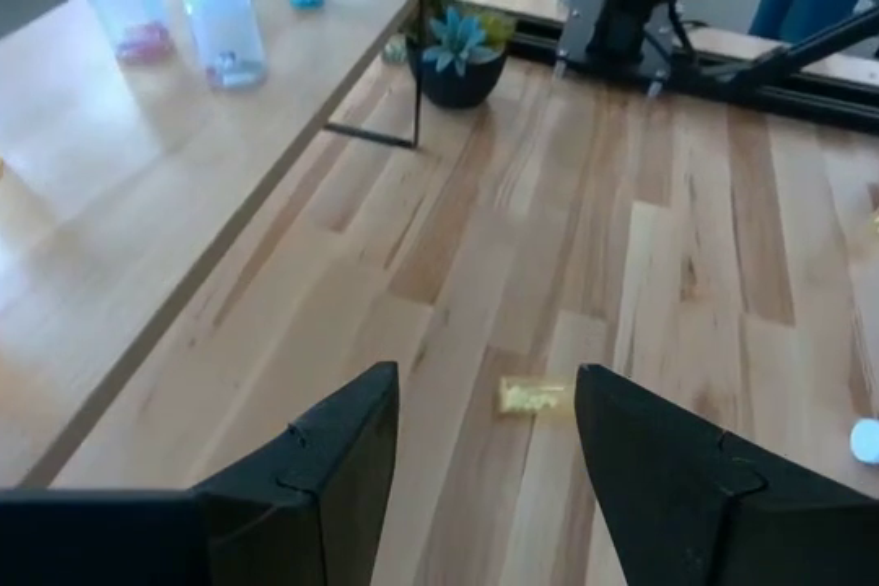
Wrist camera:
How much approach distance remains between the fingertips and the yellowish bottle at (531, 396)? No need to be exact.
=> 21 centimeters
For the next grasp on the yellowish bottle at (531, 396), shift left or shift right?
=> right
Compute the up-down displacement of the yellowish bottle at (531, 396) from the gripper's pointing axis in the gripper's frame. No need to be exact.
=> 13 centimeters down
